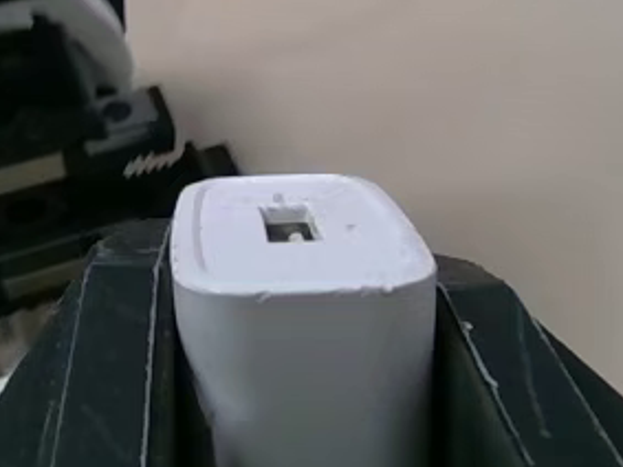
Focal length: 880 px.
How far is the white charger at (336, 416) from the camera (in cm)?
7.2
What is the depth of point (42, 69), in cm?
17.3
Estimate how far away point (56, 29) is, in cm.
18.2
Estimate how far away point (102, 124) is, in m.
0.168
